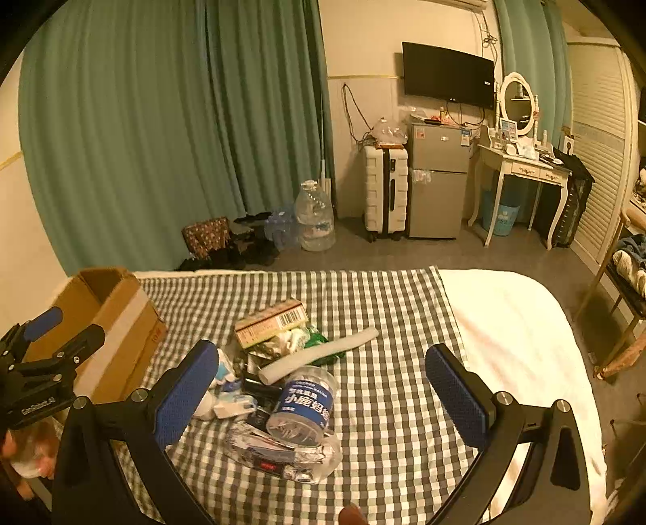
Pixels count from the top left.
What's the distance from my viewpoint to the green wrapper at [319, 337]?
=> The depth of the green wrapper at [319, 337] is 34.9cm.
What's the distance from my viewpoint to the point at [288, 234]?
=> The depth of the point at [288, 234] is 162.6cm.
What's the distance from my viewpoint to the crinkly silver packet at [283, 454]?
=> The depth of the crinkly silver packet at [283, 454] is 19.8cm.
